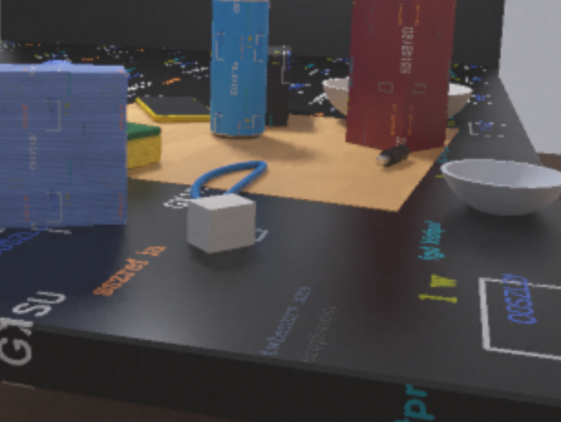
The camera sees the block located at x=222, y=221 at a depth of 43.5 cm.
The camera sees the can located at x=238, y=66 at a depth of 73.0 cm.
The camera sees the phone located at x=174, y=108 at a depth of 87.3 cm.
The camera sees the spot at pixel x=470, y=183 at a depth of 51.8 cm.
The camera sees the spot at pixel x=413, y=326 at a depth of 35.4 cm.
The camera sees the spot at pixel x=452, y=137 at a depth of 80.7 cm.
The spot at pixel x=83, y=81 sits 44.8 cm from the camera.
